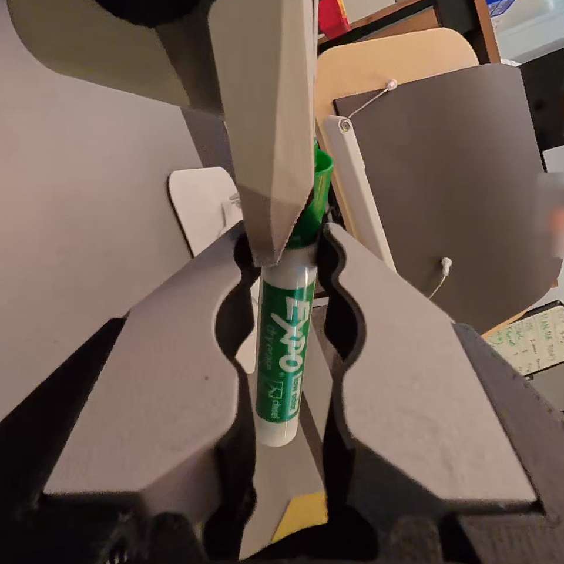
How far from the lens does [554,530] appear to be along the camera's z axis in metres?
0.060

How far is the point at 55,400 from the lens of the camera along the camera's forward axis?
78 mm

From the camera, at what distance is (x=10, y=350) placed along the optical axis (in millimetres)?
262

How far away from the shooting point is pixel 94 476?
0.218 feet

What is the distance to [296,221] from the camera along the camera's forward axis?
4.93 inches

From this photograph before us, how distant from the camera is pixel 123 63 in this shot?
9.4 cm

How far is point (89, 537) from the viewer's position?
5.9 centimetres

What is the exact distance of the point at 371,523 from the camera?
2.97 inches

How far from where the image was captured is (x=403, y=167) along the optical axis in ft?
1.575
